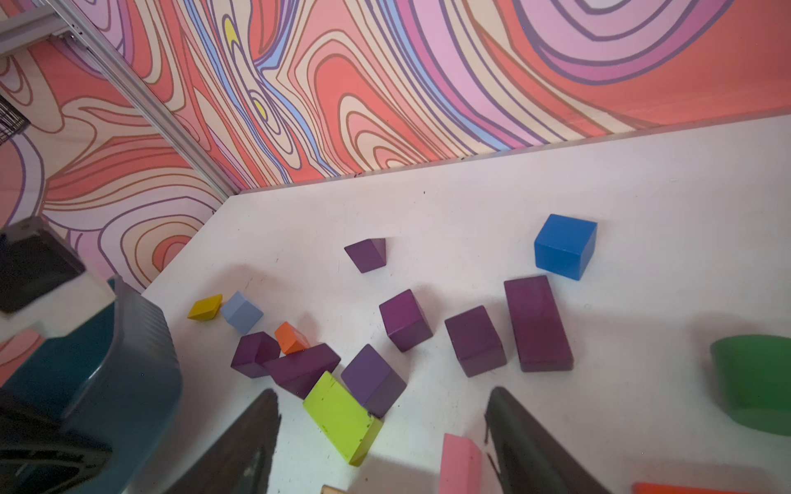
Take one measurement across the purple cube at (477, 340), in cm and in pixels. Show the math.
Physical size ≈ 2.9 cm
Edge pixels: (454, 350), (497, 333)
Size in the image = √((497 - 454)² + (350 - 333)²) = 46 px
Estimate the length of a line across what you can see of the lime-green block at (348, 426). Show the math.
Physical size ≈ 6.2 cm
Edge pixels: (310, 391), (370, 447)
Size in the image = √((370 - 310)² + (447 - 391)²) = 82 px
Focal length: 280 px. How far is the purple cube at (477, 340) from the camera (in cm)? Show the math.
Distance = focal length · physical size / size in the image = 280 · 2.9 / 46 = 17.7 cm
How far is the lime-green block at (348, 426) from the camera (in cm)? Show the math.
Distance = focal length · physical size / size in the image = 280 · 6.2 / 82 = 21.2 cm
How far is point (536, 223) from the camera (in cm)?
25.4
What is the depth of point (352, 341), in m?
0.260
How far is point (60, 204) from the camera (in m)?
0.490
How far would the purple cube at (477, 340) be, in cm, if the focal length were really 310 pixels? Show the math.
Distance = focal length · physical size / size in the image = 310 · 2.9 / 46 = 19.5 cm
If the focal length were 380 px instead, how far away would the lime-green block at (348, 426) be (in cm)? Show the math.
Distance = focal length · physical size / size in the image = 380 · 6.2 / 82 = 28.7 cm
